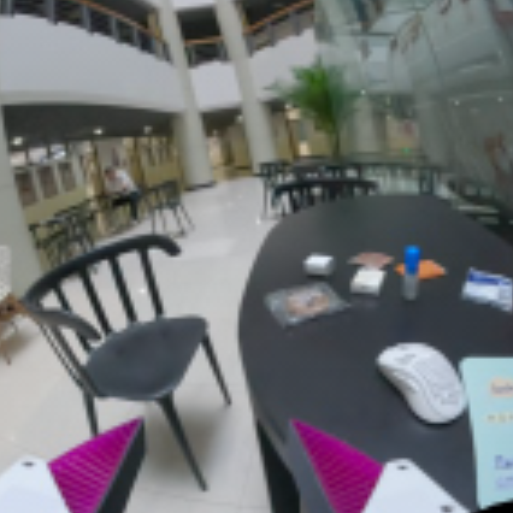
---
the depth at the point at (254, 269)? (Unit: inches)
26.7 inches
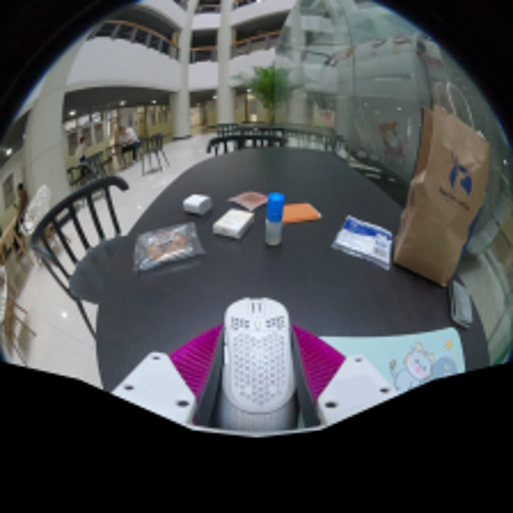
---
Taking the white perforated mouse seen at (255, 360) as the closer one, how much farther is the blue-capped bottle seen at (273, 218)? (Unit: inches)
7.1 inches
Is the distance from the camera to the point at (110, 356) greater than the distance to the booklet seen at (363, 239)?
No
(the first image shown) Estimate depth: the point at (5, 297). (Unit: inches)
77.5 inches
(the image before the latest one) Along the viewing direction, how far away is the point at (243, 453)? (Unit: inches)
42.2 inches
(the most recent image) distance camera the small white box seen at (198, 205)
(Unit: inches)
14.9 inches
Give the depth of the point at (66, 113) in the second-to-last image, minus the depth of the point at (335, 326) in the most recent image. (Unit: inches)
151.9 inches
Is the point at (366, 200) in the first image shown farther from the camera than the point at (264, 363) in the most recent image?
Yes
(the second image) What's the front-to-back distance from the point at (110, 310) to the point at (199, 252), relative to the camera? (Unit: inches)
3.5 inches
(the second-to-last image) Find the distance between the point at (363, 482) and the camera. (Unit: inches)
3.2 inches
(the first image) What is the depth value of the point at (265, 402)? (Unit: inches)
12.1 inches
